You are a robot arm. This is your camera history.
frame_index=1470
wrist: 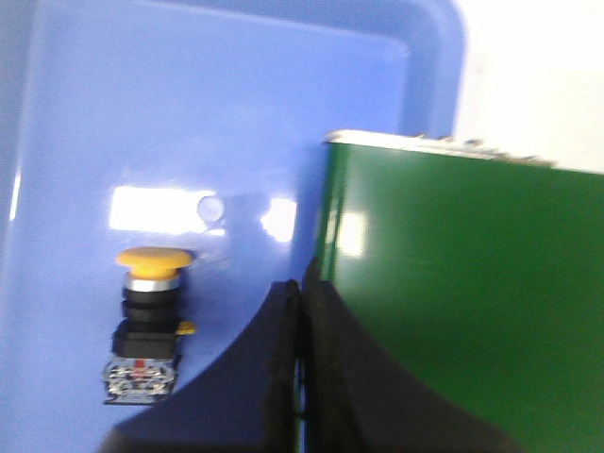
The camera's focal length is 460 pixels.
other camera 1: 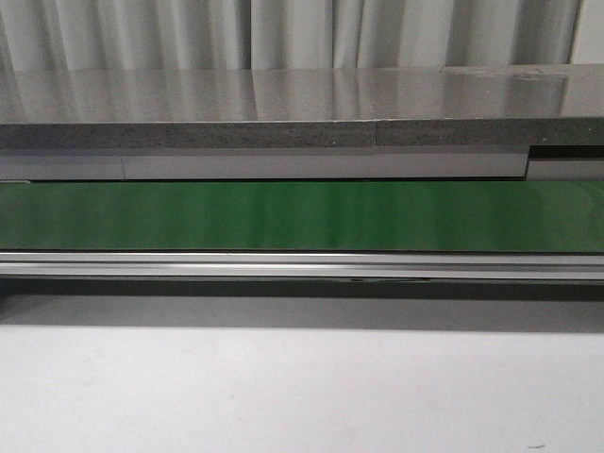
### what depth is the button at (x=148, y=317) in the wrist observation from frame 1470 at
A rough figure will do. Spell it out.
twenty-four centimetres

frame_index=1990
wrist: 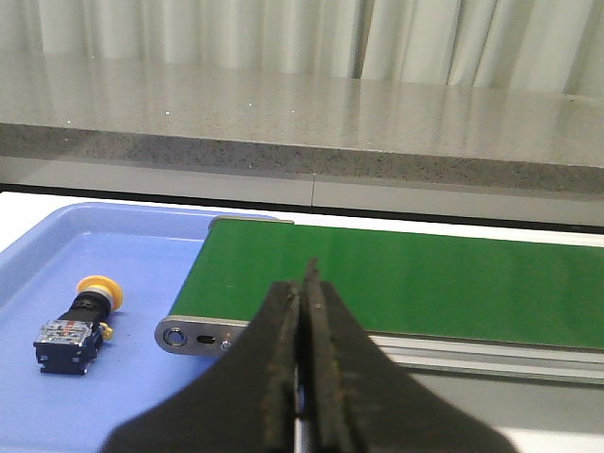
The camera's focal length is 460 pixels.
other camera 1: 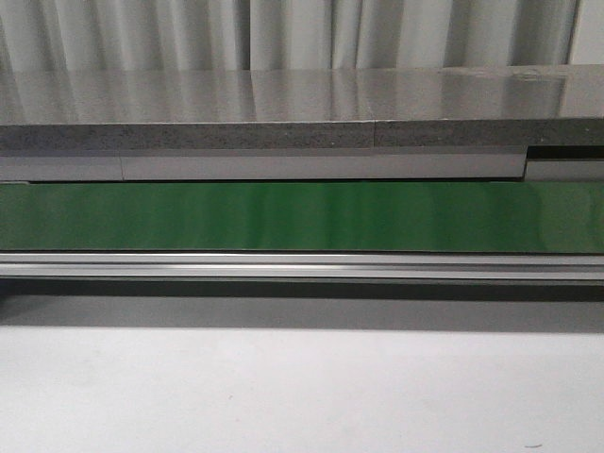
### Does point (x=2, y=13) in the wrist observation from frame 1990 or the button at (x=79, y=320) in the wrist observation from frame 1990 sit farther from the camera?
point (x=2, y=13) in the wrist observation from frame 1990

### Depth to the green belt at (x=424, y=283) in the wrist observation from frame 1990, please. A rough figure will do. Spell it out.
thirty-seven centimetres

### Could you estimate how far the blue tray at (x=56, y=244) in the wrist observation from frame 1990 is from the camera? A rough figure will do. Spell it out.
forty-nine centimetres

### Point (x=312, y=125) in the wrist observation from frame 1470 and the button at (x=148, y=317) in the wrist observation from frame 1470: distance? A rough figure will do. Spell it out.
fourteen centimetres

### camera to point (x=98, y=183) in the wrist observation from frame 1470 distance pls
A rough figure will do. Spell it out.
twenty-six centimetres

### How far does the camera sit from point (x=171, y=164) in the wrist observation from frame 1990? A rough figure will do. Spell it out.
sixty-one centimetres

